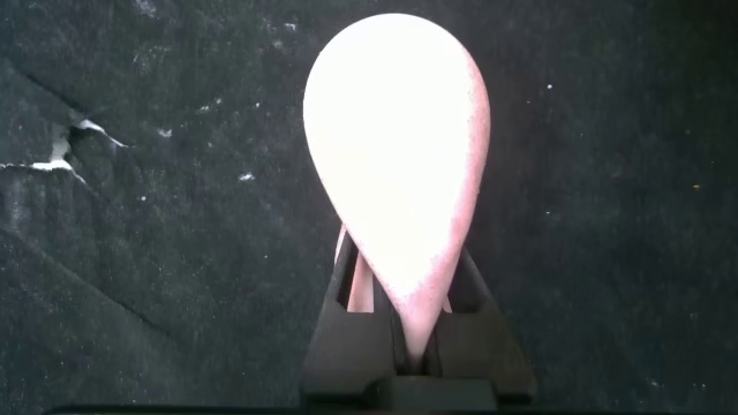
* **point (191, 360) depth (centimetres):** 14
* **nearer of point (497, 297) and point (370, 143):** point (370, 143)
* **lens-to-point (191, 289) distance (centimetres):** 14
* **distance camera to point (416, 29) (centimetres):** 9
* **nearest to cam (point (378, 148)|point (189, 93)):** point (378, 148)
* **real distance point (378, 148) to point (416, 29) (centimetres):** 3
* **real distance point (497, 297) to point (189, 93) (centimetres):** 14
